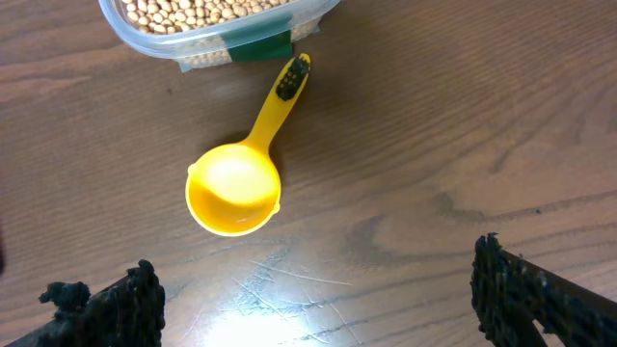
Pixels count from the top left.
How much distance separates the camera from the scoop at pixel <233, 194>?
22.8 cm.
Estimate depth: the point at <300, 142>.
25.3 cm.
Compute the depth of the point at <460, 152> in camera coordinates.
25.7 cm.
What's the distance to the point at <591, 152> from the camera position?
25.9 cm.
